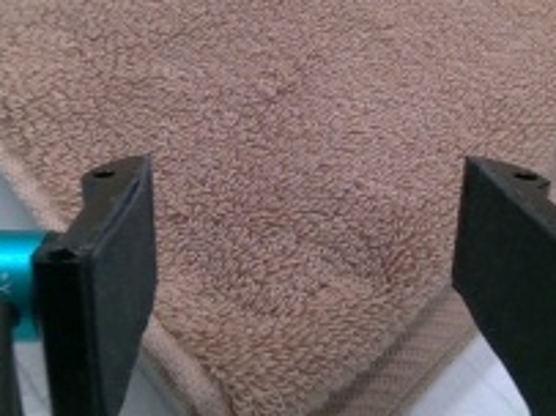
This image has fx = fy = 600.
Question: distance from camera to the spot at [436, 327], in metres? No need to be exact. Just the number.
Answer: 0.14

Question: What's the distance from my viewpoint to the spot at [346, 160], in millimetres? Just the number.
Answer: 142

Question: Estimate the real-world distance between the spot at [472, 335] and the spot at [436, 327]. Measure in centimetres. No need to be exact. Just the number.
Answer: 1

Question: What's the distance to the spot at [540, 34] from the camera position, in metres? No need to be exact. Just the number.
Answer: 0.17

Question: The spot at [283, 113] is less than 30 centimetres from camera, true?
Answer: Yes.

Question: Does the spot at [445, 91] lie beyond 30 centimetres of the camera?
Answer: No.

